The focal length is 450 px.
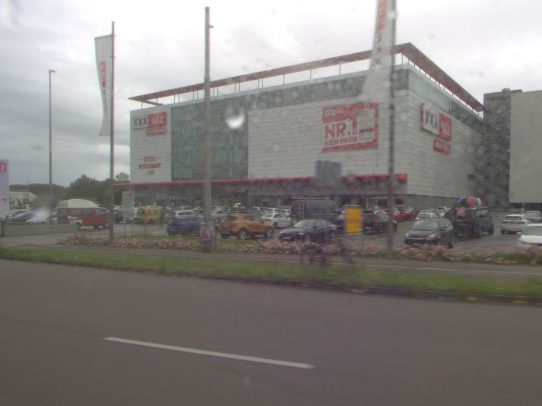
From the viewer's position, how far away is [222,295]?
9562 millimetres

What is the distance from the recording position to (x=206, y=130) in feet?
63.2

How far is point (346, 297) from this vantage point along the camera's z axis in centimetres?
907

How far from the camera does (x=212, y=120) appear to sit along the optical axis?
19484 mm

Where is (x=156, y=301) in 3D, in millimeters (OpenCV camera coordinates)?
(-2212, 1843, 9015)

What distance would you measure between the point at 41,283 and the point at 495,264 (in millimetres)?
12366

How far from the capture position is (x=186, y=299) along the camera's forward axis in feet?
29.9

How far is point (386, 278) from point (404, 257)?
4.50 meters

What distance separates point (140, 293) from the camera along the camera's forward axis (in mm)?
9915

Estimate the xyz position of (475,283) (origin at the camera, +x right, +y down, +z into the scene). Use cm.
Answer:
(436, 165, 920)

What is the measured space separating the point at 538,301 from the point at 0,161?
3953 cm

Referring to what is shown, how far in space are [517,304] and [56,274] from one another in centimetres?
1205

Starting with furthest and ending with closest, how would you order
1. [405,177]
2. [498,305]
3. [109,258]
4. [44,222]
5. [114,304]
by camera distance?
[405,177] → [44,222] → [109,258] → [114,304] → [498,305]

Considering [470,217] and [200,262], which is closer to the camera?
[200,262]

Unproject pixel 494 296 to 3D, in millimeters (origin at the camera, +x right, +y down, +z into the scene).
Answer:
(4298, 1716, 8266)

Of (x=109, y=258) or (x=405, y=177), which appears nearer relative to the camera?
(x=109, y=258)

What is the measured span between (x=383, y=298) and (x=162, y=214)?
37609 mm

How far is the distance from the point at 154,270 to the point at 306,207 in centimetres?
2284

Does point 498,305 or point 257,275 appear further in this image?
point 257,275

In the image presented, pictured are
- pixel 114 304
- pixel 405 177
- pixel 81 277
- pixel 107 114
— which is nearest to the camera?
pixel 114 304

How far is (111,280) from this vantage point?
12.3 m

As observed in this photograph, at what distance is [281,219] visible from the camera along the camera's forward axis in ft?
134

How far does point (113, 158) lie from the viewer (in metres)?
24.6
